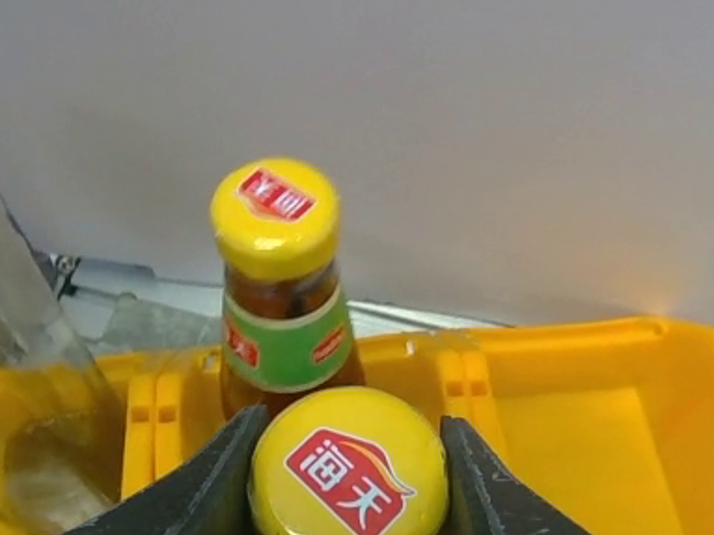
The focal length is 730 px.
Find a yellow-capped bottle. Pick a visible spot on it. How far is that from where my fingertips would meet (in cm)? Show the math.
Where the fingertips would meet: pixel (361, 430), depth ≈ 14.9 cm
Yellow-capped bottle: pixel (349, 474), depth ≈ 11.6 cm
Forward = object depth - fingertip depth = 11.6 - 14.9 = -3.3 cm
Right of the fingertips ≈ -0.1 cm
Down from the fingertips ≈ 0.3 cm
Total distance = sqrt(forward^2 + right^2 + down^2) = sqrt((-3.3)^2 + (-0.1)^2 + 0.3^2) = 3.3 cm
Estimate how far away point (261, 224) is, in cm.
18.0
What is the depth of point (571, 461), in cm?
35.9
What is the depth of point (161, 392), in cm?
28.0
